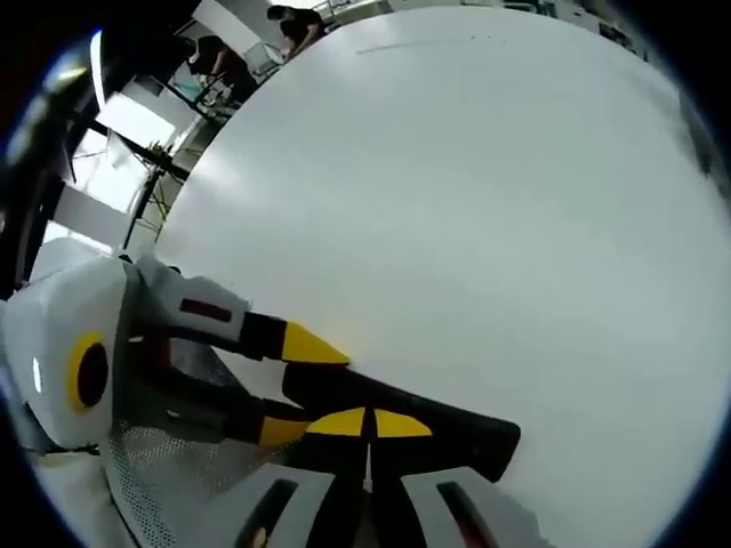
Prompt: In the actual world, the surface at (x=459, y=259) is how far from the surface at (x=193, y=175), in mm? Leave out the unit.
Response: 718

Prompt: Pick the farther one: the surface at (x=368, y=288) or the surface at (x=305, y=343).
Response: surface at (x=368, y=288)

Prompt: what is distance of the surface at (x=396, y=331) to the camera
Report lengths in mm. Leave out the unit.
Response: 145

